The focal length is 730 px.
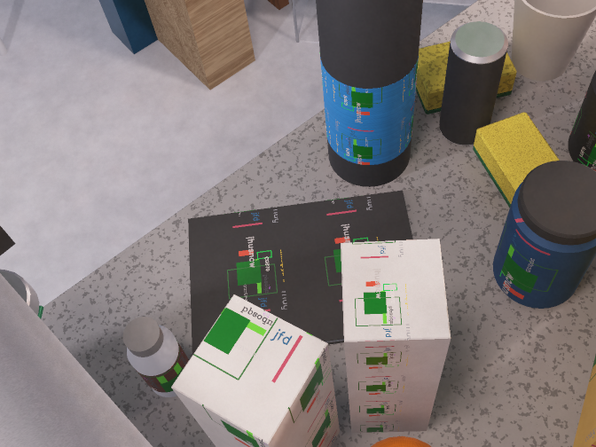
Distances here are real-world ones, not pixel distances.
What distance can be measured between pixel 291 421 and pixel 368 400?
0.373 feet

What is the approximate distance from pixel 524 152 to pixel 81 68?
160.1cm

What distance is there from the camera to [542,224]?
22.40 inches

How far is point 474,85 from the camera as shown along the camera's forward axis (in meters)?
0.691

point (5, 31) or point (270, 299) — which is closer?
point (270, 299)

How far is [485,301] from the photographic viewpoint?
686 mm

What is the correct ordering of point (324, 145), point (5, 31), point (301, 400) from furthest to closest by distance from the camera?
point (5, 31)
point (324, 145)
point (301, 400)

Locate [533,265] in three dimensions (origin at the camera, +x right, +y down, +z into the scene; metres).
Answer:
(0.198, 0.035, 0.611)

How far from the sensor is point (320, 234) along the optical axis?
72.6 cm

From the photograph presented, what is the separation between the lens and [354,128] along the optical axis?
680 millimetres

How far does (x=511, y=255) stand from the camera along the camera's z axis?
0.630 metres

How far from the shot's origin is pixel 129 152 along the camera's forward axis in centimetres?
188.1

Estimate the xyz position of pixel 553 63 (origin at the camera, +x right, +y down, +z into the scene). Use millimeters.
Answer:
(276, -173, 783)

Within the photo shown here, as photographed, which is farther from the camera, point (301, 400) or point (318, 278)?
point (318, 278)

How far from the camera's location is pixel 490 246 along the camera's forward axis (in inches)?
28.15

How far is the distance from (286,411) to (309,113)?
151.7 cm

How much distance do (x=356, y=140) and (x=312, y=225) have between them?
0.322 ft
